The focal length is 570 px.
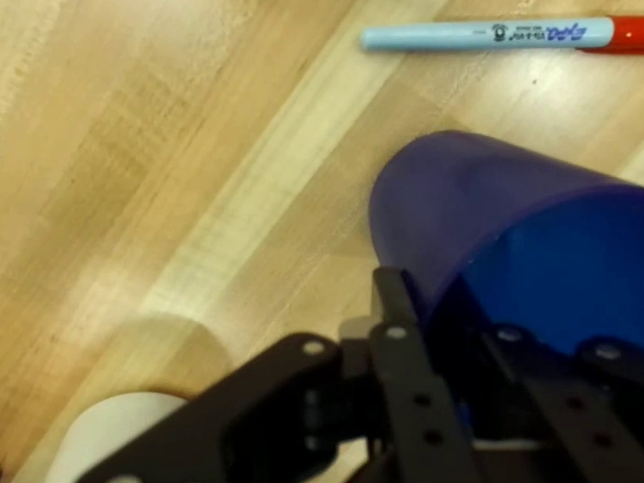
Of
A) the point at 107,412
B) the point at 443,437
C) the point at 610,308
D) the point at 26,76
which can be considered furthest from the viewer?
the point at 107,412

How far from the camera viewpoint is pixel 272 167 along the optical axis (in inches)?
9.02

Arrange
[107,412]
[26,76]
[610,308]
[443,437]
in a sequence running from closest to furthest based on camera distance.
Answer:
[443,437] → [610,308] → [26,76] → [107,412]

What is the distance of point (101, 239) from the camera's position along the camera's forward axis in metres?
0.23

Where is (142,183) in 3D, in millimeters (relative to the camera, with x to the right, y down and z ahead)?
(-71, -23, 226)

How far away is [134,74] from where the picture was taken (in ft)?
0.68

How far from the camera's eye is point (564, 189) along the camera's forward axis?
0.450 ft

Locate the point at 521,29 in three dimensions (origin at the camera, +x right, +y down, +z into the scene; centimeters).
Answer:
(7.1, -7.6, 20.6)

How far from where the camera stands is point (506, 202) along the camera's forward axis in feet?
0.47

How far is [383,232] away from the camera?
0.661 ft

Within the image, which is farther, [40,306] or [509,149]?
[40,306]

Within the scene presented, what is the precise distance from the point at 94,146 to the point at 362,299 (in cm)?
12.9

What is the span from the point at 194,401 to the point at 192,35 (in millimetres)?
147

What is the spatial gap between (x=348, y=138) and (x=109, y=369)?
0.491ft

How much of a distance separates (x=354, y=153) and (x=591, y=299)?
102mm

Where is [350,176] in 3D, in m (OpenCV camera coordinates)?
(0.011, -0.026, 0.234)

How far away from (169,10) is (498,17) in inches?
4.68

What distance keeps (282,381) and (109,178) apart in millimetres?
148

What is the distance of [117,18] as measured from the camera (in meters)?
0.20

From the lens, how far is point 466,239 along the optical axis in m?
0.14

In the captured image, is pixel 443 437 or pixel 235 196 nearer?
pixel 443 437

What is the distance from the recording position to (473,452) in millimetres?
86

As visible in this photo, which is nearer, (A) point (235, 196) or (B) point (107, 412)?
(A) point (235, 196)
